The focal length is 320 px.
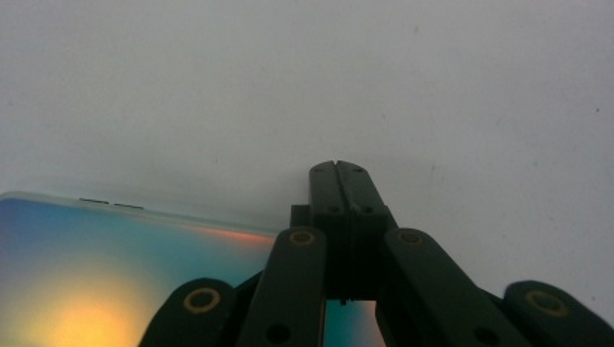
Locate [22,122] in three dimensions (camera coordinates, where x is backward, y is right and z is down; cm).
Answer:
(-12.0, -10.9, -2.0)

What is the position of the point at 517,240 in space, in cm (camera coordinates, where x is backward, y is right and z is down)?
(-11.2, 7.5, 2.4)

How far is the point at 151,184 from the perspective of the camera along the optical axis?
116 millimetres

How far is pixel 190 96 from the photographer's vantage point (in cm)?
12.1

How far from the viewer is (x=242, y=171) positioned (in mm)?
116

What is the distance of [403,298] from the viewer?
0.198 ft

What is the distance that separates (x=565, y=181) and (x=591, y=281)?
0.035 metres

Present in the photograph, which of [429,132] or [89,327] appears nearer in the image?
[89,327]

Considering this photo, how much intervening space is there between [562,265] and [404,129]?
0.073m

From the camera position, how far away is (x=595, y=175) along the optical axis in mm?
115

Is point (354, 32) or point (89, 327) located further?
point (354, 32)

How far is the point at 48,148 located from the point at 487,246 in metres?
0.166

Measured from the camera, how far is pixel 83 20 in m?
0.126

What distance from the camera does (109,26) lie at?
12.6 centimetres

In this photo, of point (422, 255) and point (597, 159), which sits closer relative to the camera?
point (422, 255)

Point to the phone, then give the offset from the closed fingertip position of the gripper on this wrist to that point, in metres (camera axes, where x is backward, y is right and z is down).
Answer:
[109,275], offset (0.019, -0.068, 0.024)

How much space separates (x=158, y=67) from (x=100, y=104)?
0.026 metres

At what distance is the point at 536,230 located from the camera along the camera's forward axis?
0.112 meters
